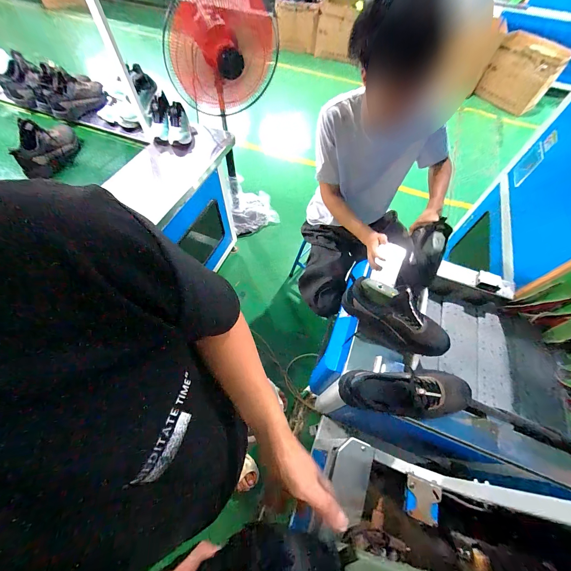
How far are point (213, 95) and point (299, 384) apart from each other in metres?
1.539

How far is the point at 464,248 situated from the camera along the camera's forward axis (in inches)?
61.55

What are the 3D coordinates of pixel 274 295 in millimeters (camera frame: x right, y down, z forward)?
(-79, 68, 1800)

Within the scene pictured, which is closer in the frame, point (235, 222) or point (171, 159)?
point (171, 159)

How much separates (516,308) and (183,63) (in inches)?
64.26

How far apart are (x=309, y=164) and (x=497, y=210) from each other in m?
1.578

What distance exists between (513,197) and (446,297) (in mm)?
714

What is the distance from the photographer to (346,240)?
1.113m

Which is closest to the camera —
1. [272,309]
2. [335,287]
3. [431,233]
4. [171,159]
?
[431,233]

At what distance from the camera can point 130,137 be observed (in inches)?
52.10

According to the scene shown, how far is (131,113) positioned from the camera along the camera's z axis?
1237 millimetres

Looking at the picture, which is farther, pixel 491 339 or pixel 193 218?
pixel 193 218

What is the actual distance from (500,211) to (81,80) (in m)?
2.236

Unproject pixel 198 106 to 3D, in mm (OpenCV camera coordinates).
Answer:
(-426, -875, 1276)

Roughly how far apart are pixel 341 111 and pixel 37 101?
1544mm

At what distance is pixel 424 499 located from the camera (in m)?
0.455

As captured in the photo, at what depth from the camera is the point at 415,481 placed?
0.472 meters

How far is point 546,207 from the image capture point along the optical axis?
1180 mm

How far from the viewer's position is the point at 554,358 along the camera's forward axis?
0.850 metres

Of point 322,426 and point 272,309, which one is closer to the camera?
point 322,426

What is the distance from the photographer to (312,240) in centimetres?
120.4

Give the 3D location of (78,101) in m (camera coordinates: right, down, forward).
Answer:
(-1.024, -0.910, 1.294)

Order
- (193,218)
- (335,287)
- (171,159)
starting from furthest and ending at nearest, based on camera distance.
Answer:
1. (193,218)
2. (171,159)
3. (335,287)
